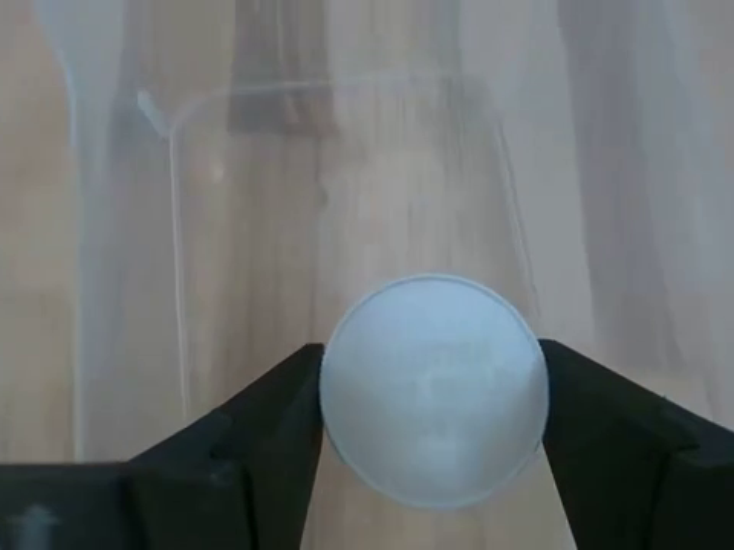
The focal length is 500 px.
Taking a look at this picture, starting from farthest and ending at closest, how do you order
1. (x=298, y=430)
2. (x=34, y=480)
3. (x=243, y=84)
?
(x=243, y=84)
(x=298, y=430)
(x=34, y=480)

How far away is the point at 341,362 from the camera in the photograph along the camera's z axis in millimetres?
96

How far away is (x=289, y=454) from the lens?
8.4 centimetres

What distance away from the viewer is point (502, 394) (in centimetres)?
9.4

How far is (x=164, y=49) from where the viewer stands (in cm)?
18.5

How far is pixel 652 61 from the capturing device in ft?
0.657

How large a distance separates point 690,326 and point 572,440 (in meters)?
0.126

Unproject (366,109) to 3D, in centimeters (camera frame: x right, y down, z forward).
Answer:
(0.0, -6.2, 18.6)

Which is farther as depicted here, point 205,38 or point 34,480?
point 205,38

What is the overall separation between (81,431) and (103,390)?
0.014m

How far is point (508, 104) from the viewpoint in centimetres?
19.1

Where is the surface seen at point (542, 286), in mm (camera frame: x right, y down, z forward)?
(62, 4, 177)

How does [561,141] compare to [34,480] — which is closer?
[34,480]

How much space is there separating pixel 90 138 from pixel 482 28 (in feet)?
0.504

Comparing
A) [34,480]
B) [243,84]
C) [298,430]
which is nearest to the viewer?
[34,480]

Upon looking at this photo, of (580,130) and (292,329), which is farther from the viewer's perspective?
(580,130)

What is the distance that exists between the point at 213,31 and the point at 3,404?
149 mm

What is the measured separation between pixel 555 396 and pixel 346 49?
15.4 cm

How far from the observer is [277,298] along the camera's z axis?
0.169m

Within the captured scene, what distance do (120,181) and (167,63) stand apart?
4.9 centimetres

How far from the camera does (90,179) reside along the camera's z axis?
0.173m

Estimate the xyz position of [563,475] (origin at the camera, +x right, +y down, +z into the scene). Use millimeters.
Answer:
(34, 35, 87)

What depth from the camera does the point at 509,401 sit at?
93 mm
